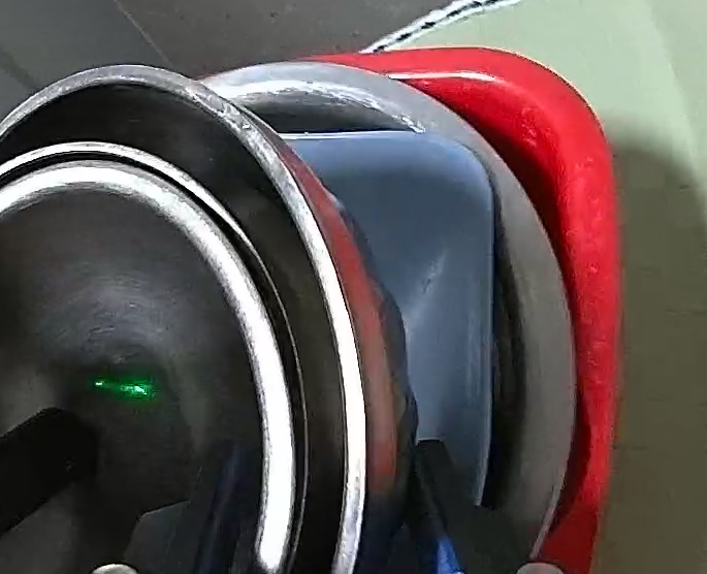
Tell me the distance between the point at (151, 103) and the point at (534, 224). In inches, please. Just the number.
3.4
Using depth, how far is the point at (99, 225) from the point at (500, 422)? In inches, please. Just the number.
3.7
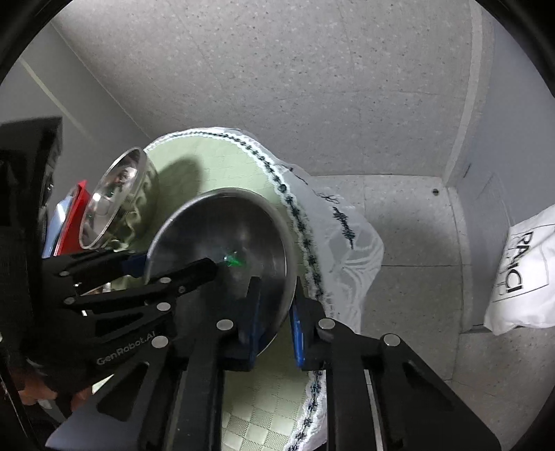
Tell me the distance between the point at (282, 81) and the point at (392, 395). In inches, please. Just the number.
40.1
Using depth, how far is the point at (184, 197) from the point at (416, 288)? In inches, please. Just the number.
41.9
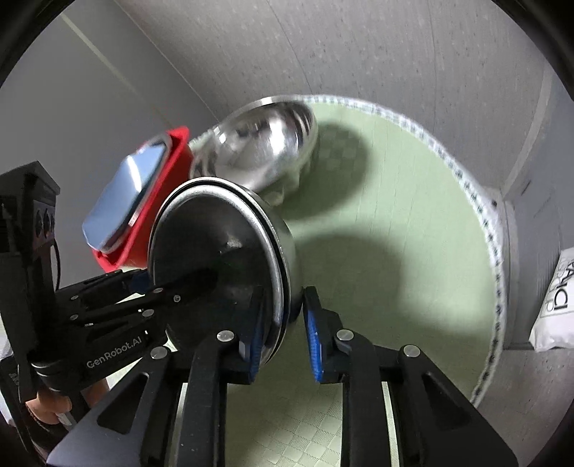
Tell me the distance between the point at (306, 67) and the point at (187, 86). In inches, please. Just the number.
29.5
Using depth, how far is the point at (400, 334) from the point at (308, 280)? In inches, please. Just the number.
3.4
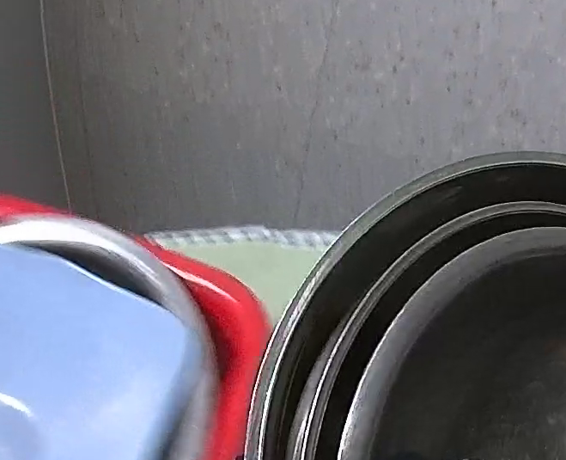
Tell me the distance between the point at (441, 195) and the point at (195, 117). In inches, please. Just the number.
37.0
Using depth, how far is the point at (161, 200) from the point at (348, 172)? In inches, please. Just the number.
16.3
